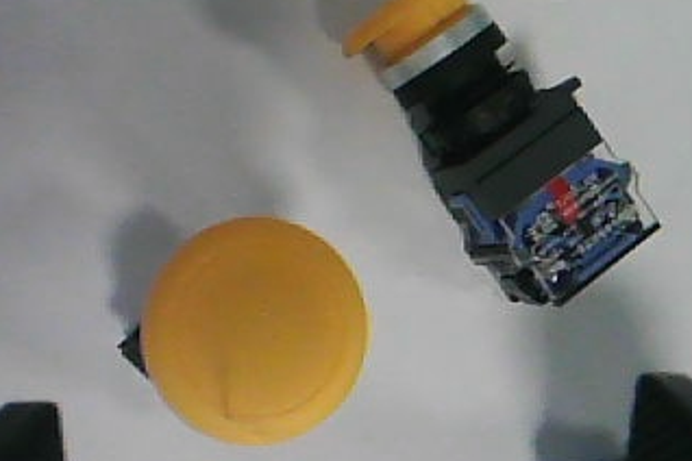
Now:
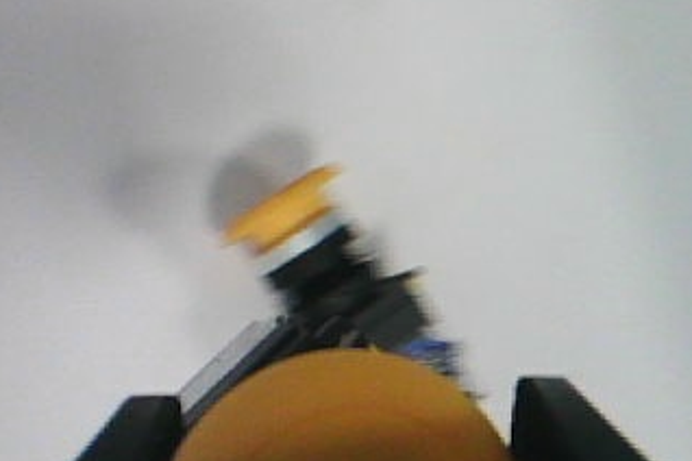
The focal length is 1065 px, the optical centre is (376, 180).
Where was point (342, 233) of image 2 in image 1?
[489, 36]
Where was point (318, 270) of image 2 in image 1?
[459, 82]
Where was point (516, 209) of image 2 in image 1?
[679, 14]
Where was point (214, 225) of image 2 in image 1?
[332, 33]
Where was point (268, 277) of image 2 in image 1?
[402, 90]
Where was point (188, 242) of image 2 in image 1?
[300, 55]
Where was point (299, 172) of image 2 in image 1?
out of view
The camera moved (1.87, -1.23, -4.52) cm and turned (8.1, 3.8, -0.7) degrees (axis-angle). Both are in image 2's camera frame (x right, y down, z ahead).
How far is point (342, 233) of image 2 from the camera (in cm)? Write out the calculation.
In image 1: (489, 36)
Lens distortion: small
Without the rotation = (489, 36) rotated by (-8.1, -3.8, 0.7) degrees = (418, 189)
Disparity in x = 418 - 342 = 76 px
Pixels from centre = 418 - 376 = 42 px
Depth = (focal length * move right - pixels from centre * move ahead) / disparity = (1065 * 1.87 - 42 * (-4.52)) / 76 = (1991.55 - (-189.84)) / 76 = 2181.39 / 76 = 28.7 cm
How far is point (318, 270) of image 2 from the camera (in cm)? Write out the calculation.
In image 1: (459, 82)
Lens distortion: small
Without the rotation = (459, 82) rotated by (-8.1, -3.8, 0.7) degrees = (388, 234)
Disparity in x = 388 - 318 = 70 px
Pixels from centre = 388 - 376 = 12 px
Depth = (focal length * move right - pixels from centre * move ahead) / disparity = (1065 * 1.87 - 12 * (-4.52)) / 70 = (1991.55 - (-54.24)) / 70 = 2045.79 / 70 = 29.2 cm
